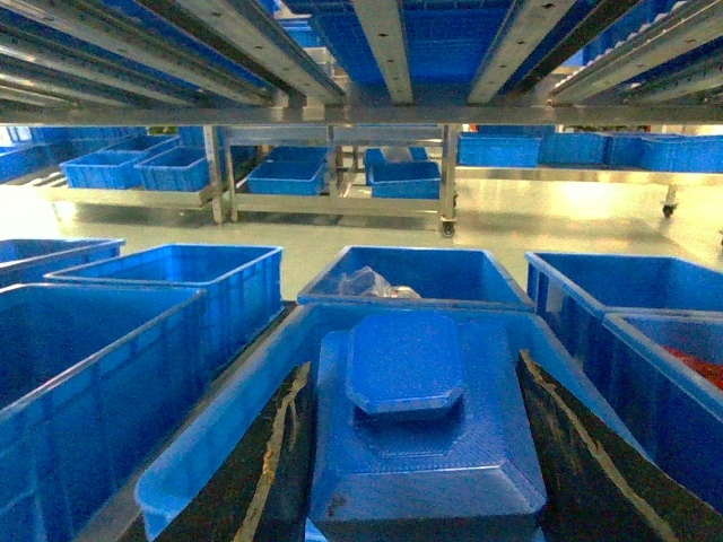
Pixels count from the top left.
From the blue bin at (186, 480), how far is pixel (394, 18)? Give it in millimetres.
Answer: ~427 millimetres
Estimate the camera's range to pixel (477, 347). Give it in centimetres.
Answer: ~9.3 centimetres
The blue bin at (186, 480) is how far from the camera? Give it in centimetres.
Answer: ~30.6 centimetres
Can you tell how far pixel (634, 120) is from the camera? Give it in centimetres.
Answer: ~89.3 centimetres
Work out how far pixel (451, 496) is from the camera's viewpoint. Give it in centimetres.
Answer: ~6.8 centimetres
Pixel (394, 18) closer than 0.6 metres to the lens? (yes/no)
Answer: yes
